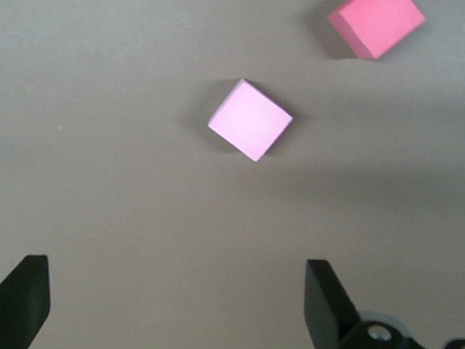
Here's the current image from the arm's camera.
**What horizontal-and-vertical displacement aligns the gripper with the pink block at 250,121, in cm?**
5.7 to the right, then 3.3 up

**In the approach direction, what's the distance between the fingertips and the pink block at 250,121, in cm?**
29.1

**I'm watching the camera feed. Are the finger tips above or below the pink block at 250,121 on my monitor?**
below

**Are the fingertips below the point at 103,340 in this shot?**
no

